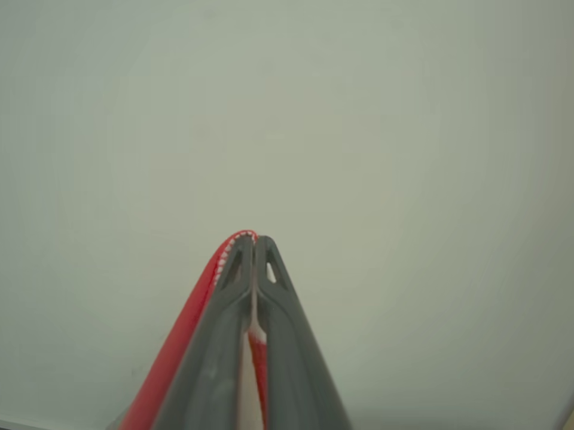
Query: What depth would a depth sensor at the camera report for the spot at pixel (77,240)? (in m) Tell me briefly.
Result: Around 0.53 meters.
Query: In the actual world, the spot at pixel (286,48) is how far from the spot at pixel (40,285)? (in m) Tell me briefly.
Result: Around 0.65 meters, point to point.
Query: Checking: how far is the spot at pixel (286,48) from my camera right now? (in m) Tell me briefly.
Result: The depth is 0.54 meters.
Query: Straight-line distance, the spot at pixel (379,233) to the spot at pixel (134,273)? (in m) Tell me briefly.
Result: roughly 0.50 meters
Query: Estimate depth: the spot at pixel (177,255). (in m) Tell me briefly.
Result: I'd say 0.57 meters.
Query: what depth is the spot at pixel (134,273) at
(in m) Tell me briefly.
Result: About 0.56 meters.
